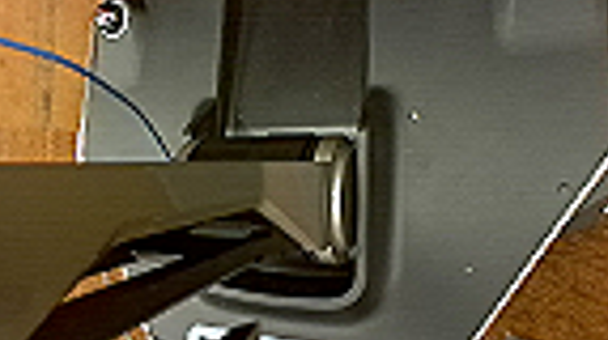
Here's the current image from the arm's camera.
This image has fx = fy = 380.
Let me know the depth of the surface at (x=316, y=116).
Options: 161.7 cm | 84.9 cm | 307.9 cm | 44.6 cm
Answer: 44.6 cm
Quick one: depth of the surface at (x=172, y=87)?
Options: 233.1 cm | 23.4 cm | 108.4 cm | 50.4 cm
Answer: 50.4 cm
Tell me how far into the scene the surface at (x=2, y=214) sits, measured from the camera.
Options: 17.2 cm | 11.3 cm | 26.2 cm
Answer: 11.3 cm
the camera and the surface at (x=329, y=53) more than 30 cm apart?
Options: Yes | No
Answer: Yes
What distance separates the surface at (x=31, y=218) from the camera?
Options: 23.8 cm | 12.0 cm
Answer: 12.0 cm
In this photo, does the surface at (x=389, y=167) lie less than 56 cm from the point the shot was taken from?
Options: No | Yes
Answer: Yes
